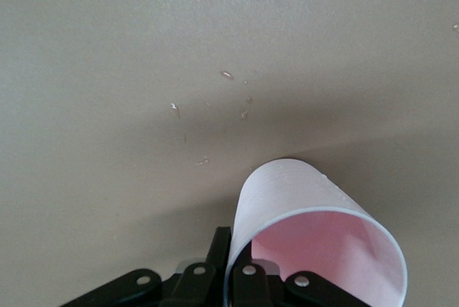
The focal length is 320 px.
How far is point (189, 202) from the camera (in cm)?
20.8
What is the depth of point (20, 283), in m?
0.229
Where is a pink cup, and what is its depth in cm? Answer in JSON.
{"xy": [303, 225], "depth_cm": 20.6}
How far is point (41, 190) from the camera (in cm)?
21.0
